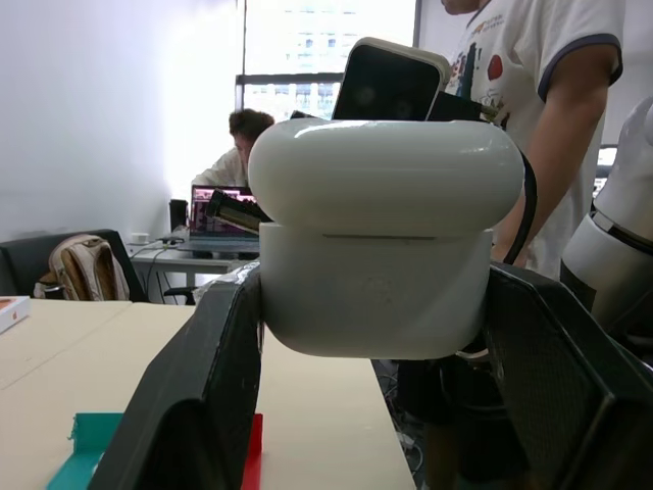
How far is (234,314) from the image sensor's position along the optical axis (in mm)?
74

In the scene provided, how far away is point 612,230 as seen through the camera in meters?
0.257

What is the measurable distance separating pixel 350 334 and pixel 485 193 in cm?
4.1

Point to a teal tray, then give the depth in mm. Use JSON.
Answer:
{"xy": [87, 450], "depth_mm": 324}

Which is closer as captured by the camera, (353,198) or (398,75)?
(353,198)

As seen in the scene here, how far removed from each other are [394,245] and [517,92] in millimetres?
765

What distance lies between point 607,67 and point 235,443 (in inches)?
28.88

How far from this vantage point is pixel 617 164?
256 millimetres

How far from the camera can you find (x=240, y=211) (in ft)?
0.550

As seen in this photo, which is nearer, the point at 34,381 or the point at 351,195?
the point at 351,195

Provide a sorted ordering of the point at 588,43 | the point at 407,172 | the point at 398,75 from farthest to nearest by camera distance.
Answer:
1. the point at 588,43
2. the point at 398,75
3. the point at 407,172

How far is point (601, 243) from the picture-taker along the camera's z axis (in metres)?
0.263

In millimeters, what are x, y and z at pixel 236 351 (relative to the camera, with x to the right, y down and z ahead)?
(-15, 18, 70)

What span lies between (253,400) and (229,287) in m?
0.023

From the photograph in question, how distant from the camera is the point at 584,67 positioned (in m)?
0.577

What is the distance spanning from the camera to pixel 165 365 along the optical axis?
6.3 cm

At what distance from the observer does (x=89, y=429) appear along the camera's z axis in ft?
1.062

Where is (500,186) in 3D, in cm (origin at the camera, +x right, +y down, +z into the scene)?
(3.3, -1.1, 7.3)
